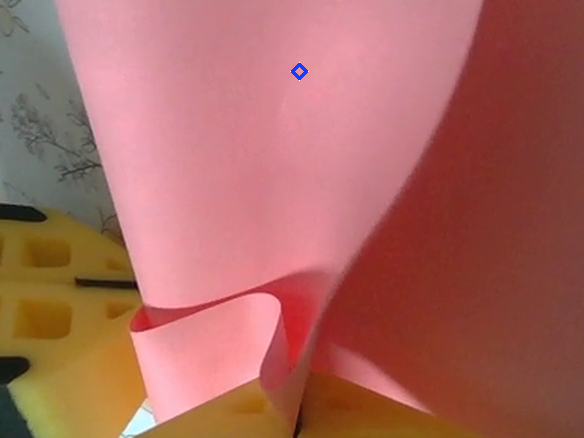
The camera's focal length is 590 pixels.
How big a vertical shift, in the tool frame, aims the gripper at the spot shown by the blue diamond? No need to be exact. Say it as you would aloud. up five centimetres
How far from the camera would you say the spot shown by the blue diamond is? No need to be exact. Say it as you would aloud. eight centimetres
